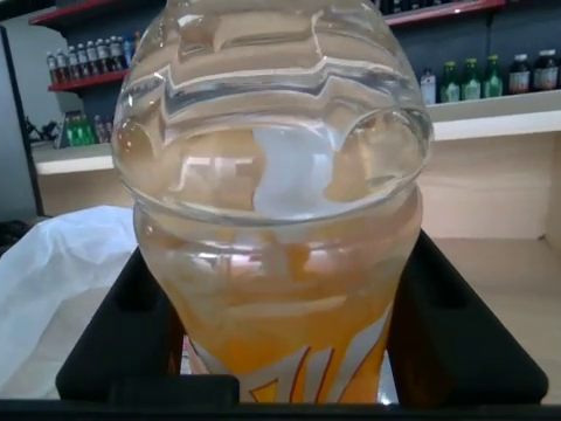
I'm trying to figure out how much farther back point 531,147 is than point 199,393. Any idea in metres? Close to 0.391 m.
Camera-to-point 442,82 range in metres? Maybe 1.623 m.
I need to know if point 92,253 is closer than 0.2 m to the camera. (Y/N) N.
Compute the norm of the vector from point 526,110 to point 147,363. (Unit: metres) I'd say 0.418 m.
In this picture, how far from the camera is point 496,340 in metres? Roughly 0.074 m from the viewpoint.
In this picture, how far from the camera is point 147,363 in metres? Looks like 0.068 m.
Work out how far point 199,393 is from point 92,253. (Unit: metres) Straight line: 0.410 m.
